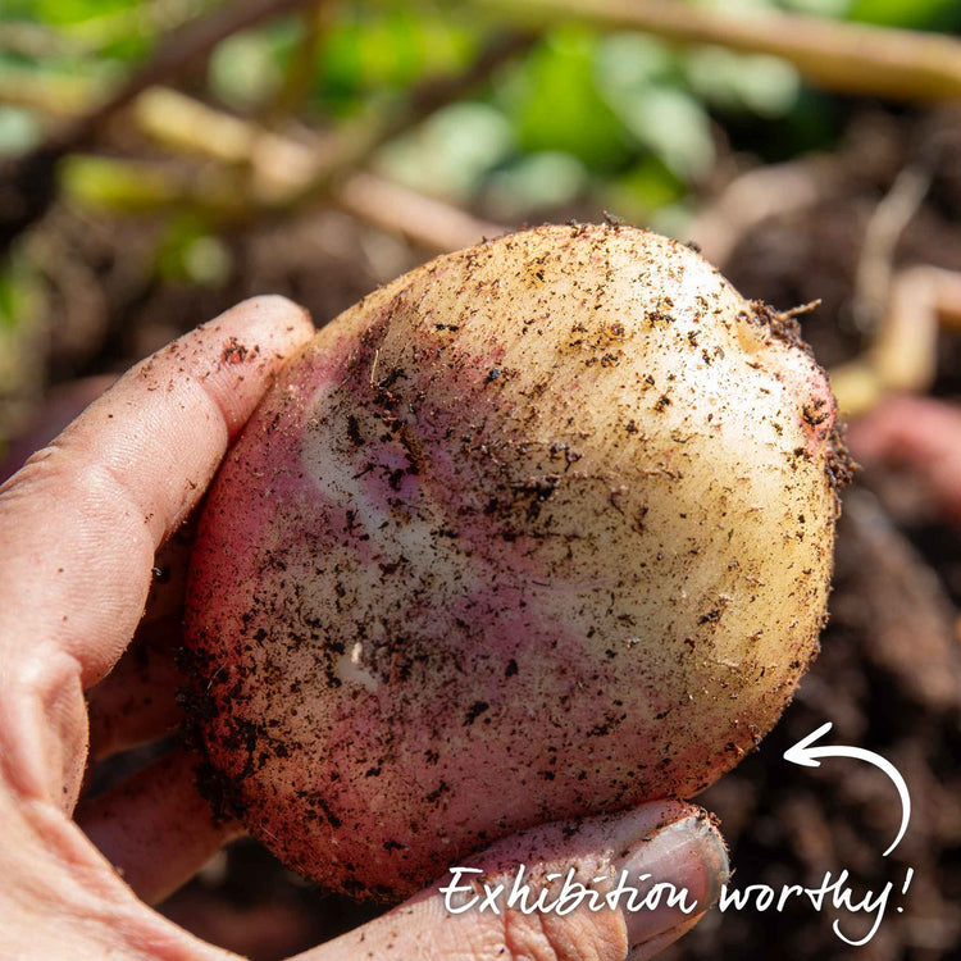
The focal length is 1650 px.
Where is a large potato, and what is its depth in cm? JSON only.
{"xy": [511, 554], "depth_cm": 23.1}
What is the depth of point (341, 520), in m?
0.24
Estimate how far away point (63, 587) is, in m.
0.23
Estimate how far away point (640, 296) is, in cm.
23.6
